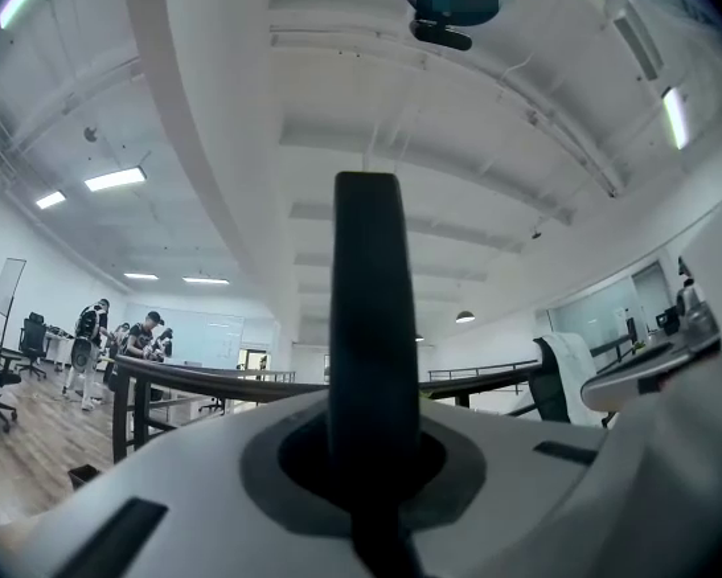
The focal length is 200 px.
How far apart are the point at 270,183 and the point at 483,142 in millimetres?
2881

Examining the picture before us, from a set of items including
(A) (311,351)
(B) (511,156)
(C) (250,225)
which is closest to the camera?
(C) (250,225)

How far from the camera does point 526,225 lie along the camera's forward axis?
11.495 feet

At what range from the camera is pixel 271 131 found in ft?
5.758

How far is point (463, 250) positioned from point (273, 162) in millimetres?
4268

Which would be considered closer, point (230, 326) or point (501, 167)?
point (501, 167)

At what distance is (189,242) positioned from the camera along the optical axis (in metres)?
3.651

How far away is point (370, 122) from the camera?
200.9 centimetres

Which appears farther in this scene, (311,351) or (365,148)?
(311,351)

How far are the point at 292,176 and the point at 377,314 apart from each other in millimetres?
3328

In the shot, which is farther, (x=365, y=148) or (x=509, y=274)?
(x=509, y=274)

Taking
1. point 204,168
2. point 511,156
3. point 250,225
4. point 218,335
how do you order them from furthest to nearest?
point 218,335 > point 511,156 > point 250,225 > point 204,168

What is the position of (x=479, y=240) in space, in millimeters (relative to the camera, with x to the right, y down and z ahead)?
(2646, -1084, 4045)

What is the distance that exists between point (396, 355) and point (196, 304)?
20.445ft

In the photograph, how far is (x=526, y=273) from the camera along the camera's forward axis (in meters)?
4.372

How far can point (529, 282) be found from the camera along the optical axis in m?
4.338

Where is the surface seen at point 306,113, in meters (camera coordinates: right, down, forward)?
(-0.629, -2.097, 1.850)

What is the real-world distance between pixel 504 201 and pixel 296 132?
11.687 feet

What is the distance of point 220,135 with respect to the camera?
3.101ft

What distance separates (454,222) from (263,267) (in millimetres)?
3566

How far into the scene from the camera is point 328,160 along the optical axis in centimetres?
247.9

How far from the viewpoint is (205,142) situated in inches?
32.58

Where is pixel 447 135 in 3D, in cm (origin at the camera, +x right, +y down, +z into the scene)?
(113.0, -196.0, 207.6)
